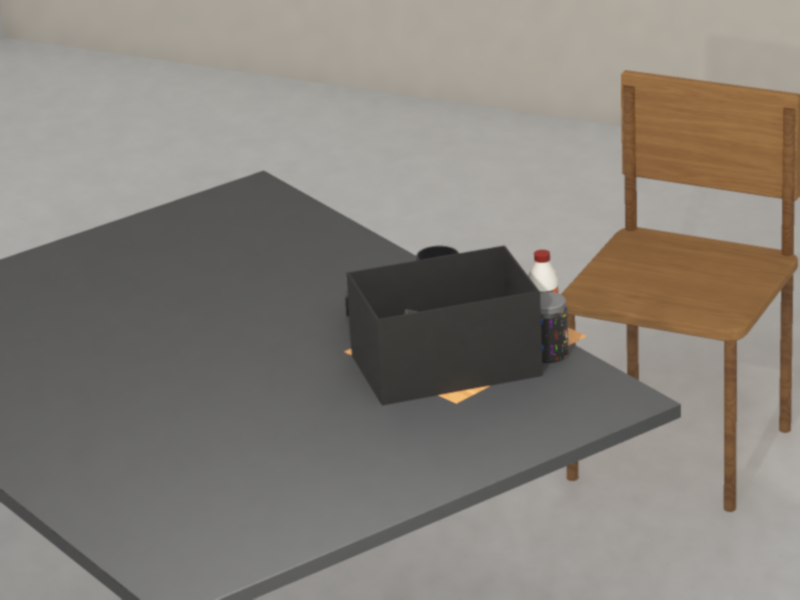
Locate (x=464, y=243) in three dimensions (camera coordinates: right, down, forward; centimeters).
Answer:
(17.2, -15.0, 790.1)

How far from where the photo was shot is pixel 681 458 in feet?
22.45

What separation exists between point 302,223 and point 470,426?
90.5 cm

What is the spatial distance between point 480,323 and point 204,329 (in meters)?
0.59

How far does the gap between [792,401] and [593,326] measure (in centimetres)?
61.8

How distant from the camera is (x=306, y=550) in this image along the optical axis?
4.83 metres

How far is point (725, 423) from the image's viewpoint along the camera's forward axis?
6.53m

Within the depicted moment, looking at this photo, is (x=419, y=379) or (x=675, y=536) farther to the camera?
(x=675, y=536)

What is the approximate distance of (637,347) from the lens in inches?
276.11

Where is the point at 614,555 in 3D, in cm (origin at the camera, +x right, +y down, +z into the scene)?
(46.9, 55.9, 648.5)

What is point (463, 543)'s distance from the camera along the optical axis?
6.56 metres

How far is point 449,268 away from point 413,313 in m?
0.23

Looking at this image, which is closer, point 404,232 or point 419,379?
point 419,379

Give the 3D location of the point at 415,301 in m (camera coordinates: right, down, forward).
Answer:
(0.028, 0.003, 5.402)

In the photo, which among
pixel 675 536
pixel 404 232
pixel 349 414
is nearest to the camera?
pixel 349 414

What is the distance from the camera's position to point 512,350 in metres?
5.27

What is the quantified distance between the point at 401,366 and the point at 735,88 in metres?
1.68

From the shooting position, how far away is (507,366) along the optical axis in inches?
208.08

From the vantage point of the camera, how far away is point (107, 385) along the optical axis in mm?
5361

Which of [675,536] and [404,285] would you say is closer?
[404,285]

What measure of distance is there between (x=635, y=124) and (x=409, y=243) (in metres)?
1.29

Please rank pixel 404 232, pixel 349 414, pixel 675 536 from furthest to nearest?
pixel 404 232 → pixel 675 536 → pixel 349 414

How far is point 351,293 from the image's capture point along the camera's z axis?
5.33 meters
